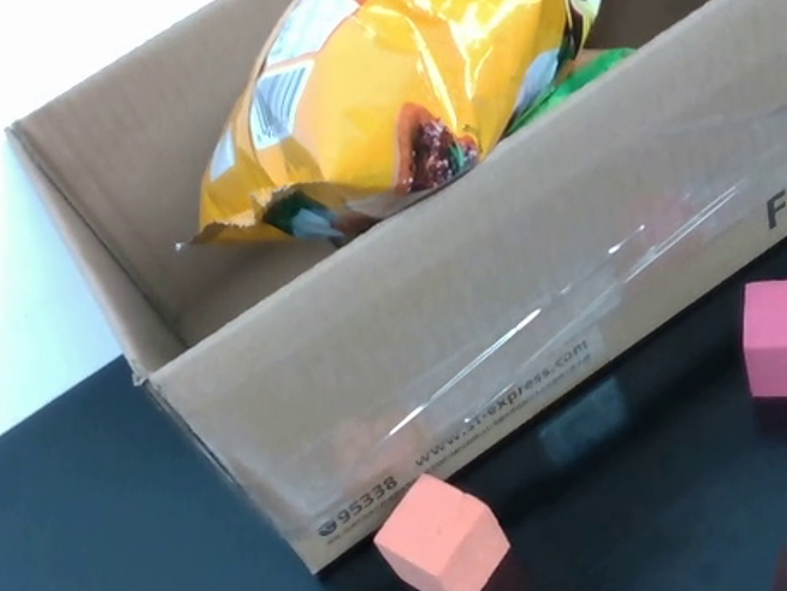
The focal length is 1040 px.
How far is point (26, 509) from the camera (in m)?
0.553
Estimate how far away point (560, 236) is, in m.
0.418
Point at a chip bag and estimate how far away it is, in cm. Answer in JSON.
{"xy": [433, 28], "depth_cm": 34.6}
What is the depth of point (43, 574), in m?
0.520
